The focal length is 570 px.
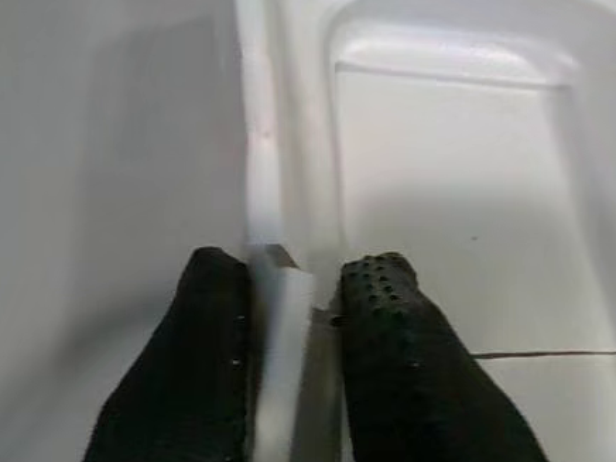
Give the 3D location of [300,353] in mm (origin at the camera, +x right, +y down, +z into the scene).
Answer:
(-1, 16, 73)

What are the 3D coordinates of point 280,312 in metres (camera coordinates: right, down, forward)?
(-0.004, 0.011, 0.076)

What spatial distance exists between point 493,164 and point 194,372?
0.372 feet

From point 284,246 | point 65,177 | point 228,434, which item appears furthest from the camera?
point 65,177

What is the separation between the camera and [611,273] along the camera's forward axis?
0.143 m

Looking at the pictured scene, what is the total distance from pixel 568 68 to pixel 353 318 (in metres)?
0.124

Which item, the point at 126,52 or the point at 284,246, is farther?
the point at 126,52

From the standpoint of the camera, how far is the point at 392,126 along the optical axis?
5.76 inches

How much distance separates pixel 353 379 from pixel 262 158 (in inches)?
1.43

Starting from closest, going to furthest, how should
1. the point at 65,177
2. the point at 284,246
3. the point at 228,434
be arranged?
the point at 228,434
the point at 284,246
the point at 65,177

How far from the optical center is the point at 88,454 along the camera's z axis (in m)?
0.059

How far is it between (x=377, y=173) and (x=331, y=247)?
0.032 m

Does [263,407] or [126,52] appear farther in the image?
[126,52]

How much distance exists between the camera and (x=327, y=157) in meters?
0.127

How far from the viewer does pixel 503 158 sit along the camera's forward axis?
0.507 ft

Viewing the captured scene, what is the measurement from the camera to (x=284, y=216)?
0.283 ft

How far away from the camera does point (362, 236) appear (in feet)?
0.413

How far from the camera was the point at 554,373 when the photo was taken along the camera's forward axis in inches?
5.18

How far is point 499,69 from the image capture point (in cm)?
16.3

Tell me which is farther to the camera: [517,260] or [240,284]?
[517,260]

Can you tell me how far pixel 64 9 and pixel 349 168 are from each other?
0.082 metres

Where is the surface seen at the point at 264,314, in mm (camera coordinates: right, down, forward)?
(-6, 11, 77)
